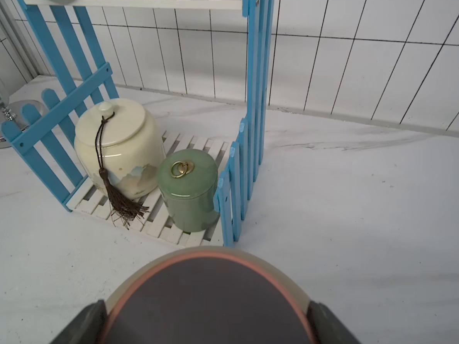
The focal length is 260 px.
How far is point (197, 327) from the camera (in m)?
0.081
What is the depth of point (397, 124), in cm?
52.5
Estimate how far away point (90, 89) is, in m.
0.443
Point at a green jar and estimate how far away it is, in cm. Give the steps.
Position in the image: (186, 173)
Endpoints: (186, 149), (188, 232)
Size in the image = √((188 − 186)² + (232 − 149)²) = 83 px
Real size ≈ 11.3 cm
Depth = focal length × real size / size in the image = 260 × 11.3 / 83 = 35.4 cm
